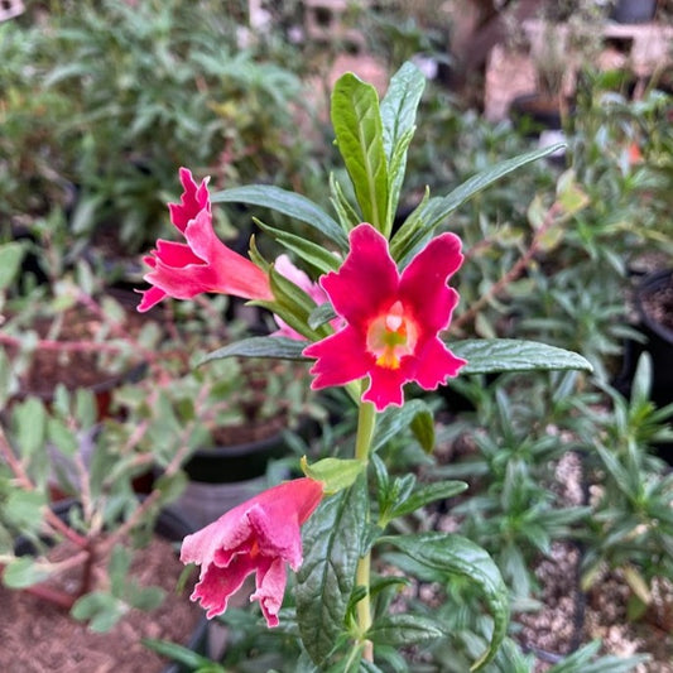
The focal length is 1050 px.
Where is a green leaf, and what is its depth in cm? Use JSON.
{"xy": [330, 568], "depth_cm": 26.2}
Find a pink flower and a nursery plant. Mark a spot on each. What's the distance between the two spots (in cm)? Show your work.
Pink flower: pixel (389, 318), depth ≈ 24.9 cm
Nursery plant: pixel (361, 356), depth ≈ 24.7 cm
Gap in the image plane ≈ 1.1 cm
Depth gap = 24.9 − 24.7 = 0.2 cm
Distance = √(gap in the image plane² + depth gap²) = √(1.1² + 0.2²) = 1.1 cm
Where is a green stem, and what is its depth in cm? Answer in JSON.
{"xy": [365, 561], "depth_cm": 29.4}
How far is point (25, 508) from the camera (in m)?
0.385
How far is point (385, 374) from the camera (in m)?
0.250
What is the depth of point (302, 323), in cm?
27.5
